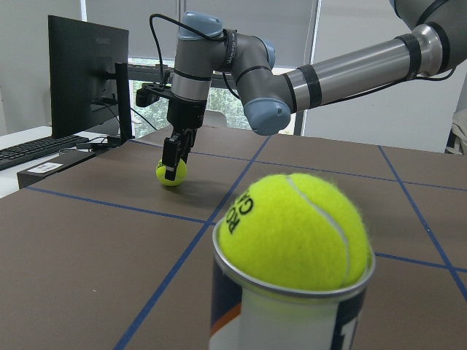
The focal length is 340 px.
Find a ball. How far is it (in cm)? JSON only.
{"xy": [292, 232], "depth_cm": 13.3}
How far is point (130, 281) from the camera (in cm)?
44.6
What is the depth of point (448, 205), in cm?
76.6
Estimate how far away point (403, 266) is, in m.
0.526
